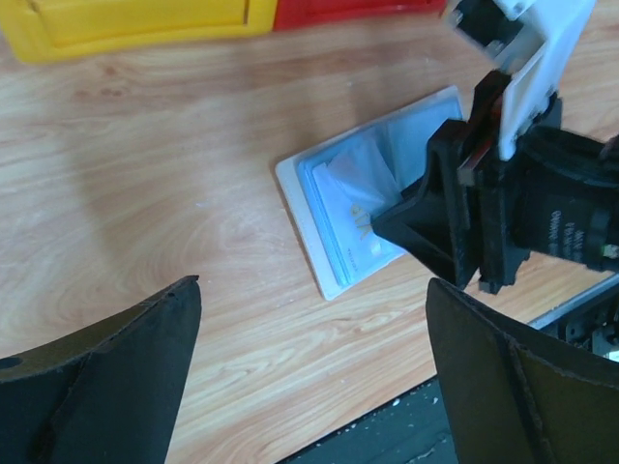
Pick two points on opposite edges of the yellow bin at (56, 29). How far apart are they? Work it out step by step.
Real size ≈ 11.7 cm
Edges: (3, 31), (269, 31)
Size in the image = 269 − 3 = 266 px
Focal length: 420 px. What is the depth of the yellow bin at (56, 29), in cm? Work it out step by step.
Depth = focal length × real size ÷ size in the image = 420 × 11.7 ÷ 266 = 18.5 cm
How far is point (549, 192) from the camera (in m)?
0.18
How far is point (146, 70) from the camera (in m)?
0.22
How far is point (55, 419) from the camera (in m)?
0.07
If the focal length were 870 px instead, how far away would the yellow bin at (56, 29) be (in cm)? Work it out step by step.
Depth = focal length × real size ÷ size in the image = 870 × 11.7 ÷ 266 = 38.3 cm
